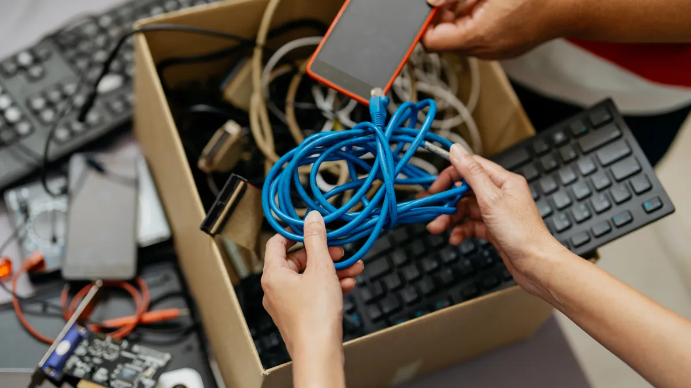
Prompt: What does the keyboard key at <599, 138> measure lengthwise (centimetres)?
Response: 3.7 cm

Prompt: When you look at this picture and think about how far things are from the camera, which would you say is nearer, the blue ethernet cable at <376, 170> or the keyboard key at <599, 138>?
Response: the blue ethernet cable

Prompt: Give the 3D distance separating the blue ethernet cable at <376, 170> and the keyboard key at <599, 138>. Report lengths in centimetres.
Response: 22.1 cm

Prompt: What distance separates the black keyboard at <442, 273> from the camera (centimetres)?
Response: 67.1 cm

